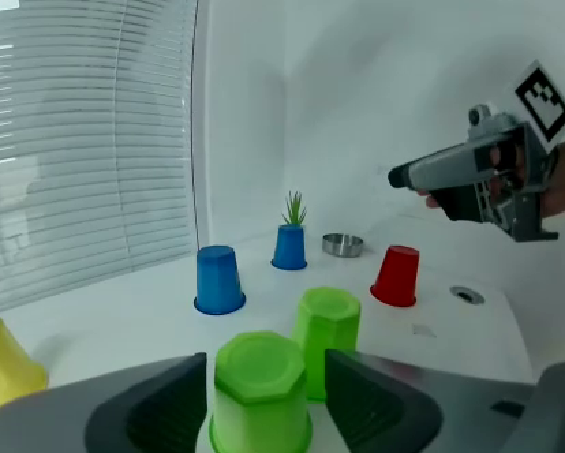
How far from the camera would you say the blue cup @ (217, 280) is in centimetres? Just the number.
24

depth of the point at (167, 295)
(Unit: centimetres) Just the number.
28

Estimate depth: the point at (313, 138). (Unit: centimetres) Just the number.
58

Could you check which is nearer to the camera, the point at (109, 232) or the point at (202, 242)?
point at (109, 232)

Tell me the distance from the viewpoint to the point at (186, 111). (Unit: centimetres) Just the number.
40

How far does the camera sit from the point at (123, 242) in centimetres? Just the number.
35

